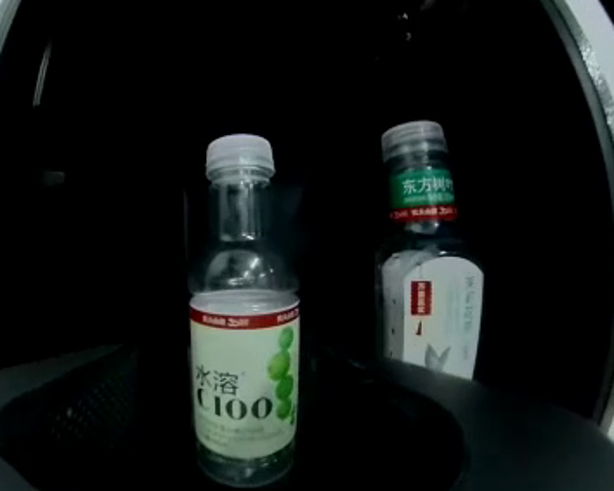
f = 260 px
Please tell me the depth of the dark-cap bottle @ column 425, row 257 as seen from the camera.
142 mm
Please tell me the depth of the green-label bottle @ column 245, row 344 as seen from the camera.
120 mm
Please tell me the depth of point column 444, row 363 as seen from the camera.
136 mm
Please tell me the depth of point column 410, row 217 as seen from the camera.
153 mm
Please tell me the depth of point column 210, row 373 as seen from the camera.
119 mm
Please tell me the depth of point column 233, row 412 as seen from the camera.
116 mm
Camera distance of point column 417, row 325?
138 mm
The dark-cap bottle @ column 425, row 257 is how far from the green-label bottle @ column 245, row 344?
102 mm
